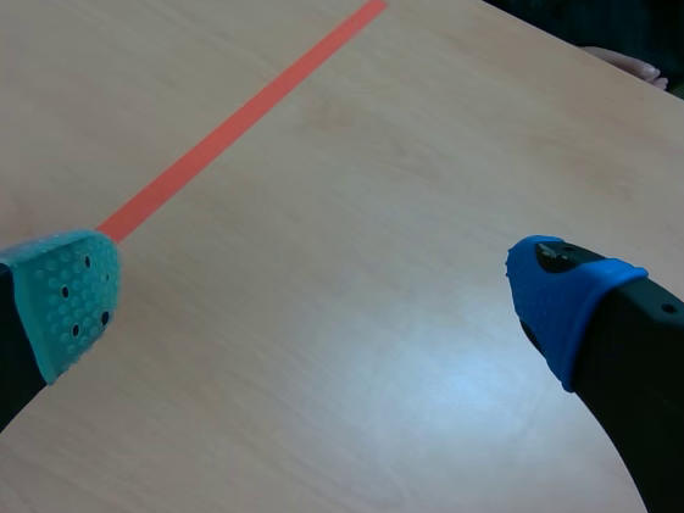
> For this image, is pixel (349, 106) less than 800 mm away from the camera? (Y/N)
Y
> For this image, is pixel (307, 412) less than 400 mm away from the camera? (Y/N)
Y
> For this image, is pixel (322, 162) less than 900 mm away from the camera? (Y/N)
Y
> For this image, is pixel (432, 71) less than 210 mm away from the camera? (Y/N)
N
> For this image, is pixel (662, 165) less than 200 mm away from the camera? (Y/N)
N
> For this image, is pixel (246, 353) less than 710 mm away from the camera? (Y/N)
Y
